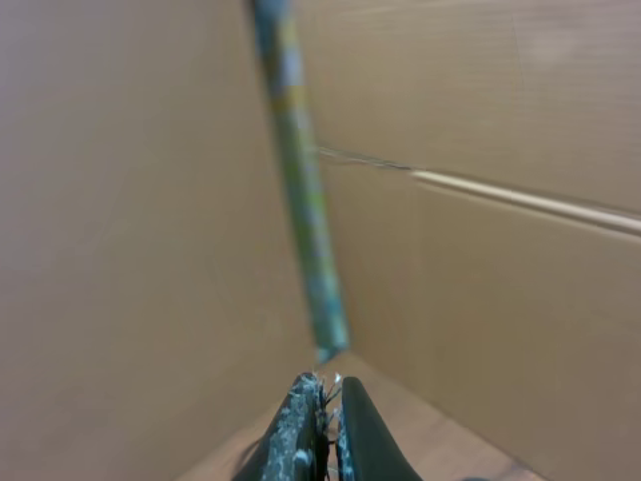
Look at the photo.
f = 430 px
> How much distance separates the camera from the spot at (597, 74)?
351 millimetres.
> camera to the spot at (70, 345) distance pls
565 millimetres.
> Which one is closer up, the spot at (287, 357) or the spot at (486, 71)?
The spot at (486, 71).
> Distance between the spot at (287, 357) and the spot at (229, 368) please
123 millimetres.
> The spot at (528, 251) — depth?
474 millimetres.
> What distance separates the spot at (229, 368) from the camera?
737 millimetres.
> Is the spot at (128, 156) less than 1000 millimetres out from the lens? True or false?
True.
